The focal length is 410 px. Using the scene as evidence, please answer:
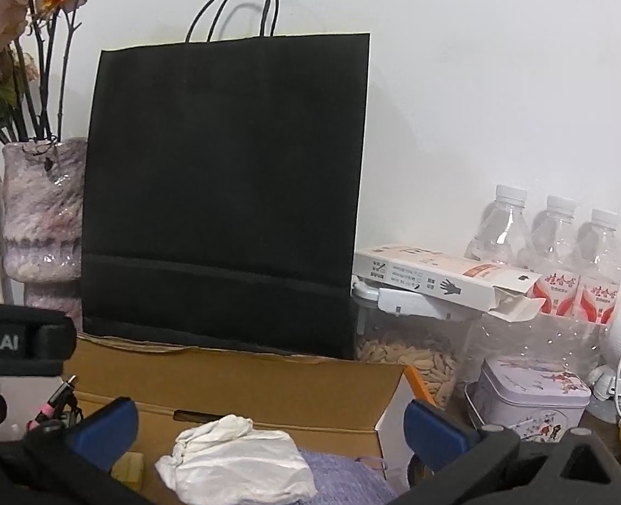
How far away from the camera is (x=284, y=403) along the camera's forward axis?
0.317 m

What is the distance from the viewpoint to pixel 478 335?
1.218 feet

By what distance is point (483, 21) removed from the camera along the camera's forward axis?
0.371m

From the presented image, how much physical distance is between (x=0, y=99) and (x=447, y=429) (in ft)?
1.494

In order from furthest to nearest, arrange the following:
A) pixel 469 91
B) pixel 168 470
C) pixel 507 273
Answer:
pixel 469 91 > pixel 507 273 > pixel 168 470

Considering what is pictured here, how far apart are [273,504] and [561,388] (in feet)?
0.964

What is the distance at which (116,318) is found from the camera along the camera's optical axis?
0.353 meters

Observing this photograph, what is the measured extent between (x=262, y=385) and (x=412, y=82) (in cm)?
33.2

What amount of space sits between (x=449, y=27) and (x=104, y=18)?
409 millimetres

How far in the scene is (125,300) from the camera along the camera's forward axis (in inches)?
13.74

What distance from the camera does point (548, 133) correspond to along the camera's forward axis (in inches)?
15.17

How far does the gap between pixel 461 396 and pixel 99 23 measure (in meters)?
0.611

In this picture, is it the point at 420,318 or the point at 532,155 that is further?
the point at 532,155

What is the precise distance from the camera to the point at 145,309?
348 millimetres

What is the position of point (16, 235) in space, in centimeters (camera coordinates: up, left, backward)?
(2.7, 29.0, -33.2)

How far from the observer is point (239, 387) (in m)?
0.313

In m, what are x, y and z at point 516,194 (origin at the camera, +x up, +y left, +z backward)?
(0.063, -0.206, -0.370)

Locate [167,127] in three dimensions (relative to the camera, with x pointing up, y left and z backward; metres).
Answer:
(0.109, 0.119, -0.323)

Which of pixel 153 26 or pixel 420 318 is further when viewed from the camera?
pixel 153 26

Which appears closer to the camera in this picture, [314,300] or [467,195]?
[314,300]

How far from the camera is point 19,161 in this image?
0.322 meters

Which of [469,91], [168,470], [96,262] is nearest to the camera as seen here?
[168,470]

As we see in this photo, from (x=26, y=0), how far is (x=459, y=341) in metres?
0.497
